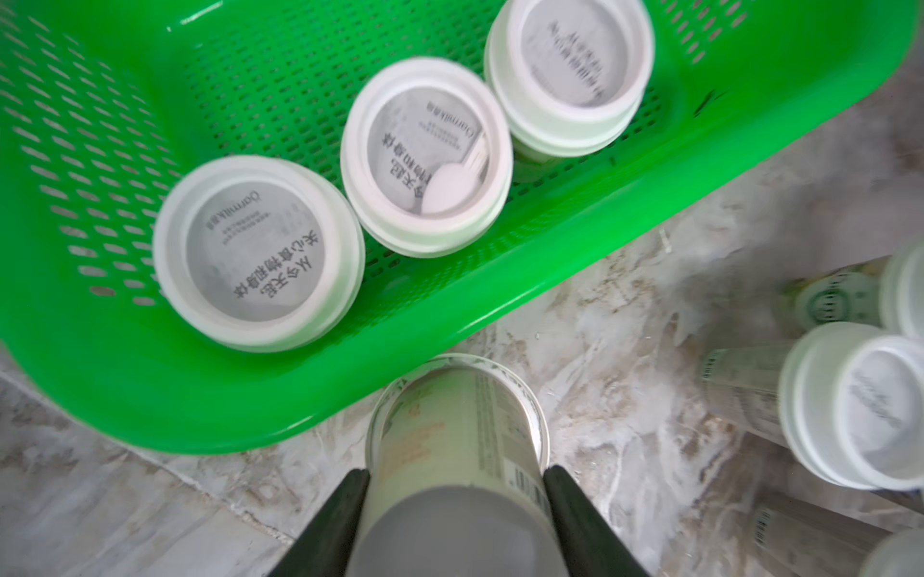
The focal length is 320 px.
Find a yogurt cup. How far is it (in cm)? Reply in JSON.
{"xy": [258, 235], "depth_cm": 12.0}
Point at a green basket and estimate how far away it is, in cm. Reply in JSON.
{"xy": [139, 89], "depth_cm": 17.7}
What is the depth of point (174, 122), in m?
0.186
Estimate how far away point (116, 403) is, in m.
0.097
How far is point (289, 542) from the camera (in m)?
0.184
